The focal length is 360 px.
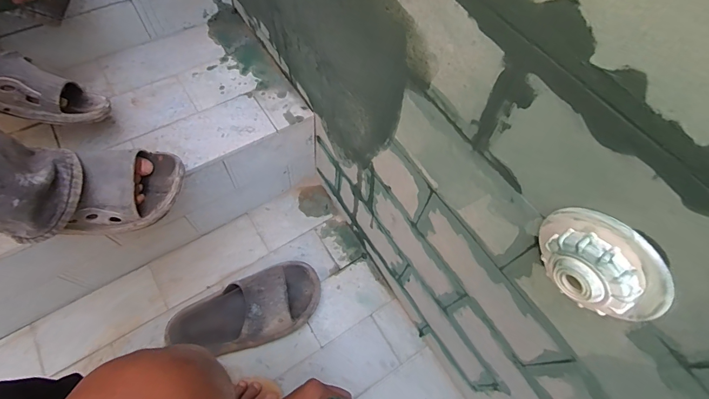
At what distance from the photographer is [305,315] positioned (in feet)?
2.134

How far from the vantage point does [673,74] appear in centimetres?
15.7

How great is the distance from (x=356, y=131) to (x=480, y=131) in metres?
0.234

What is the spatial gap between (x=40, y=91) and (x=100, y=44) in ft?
0.726

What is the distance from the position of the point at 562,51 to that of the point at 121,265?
2.461 ft

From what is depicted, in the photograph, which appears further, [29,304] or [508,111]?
[29,304]

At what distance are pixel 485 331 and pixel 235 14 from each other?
28.29 inches

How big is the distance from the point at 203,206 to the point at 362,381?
0.423 metres

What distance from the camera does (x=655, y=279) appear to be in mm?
209

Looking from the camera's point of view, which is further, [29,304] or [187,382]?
[29,304]

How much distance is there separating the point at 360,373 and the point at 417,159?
1.455ft

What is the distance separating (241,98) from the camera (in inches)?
24.52

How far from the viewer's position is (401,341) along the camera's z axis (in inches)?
26.39

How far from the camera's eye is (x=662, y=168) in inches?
7.05

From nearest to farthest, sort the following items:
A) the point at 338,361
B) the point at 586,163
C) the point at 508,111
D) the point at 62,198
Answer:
the point at 586,163 → the point at 508,111 → the point at 62,198 → the point at 338,361

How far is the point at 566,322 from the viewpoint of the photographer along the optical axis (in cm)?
30.0

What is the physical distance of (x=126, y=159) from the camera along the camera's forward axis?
0.465m

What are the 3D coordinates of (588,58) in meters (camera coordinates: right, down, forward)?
(0.119, -0.072, 0.183)

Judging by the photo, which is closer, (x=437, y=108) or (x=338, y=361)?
(x=437, y=108)

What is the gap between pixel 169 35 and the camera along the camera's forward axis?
2.275 ft

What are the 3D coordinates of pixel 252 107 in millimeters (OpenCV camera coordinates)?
(-174, -156, 613)

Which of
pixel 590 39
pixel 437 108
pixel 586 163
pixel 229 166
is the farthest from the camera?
pixel 229 166

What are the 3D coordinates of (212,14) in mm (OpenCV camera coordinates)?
(-278, -362, 706)
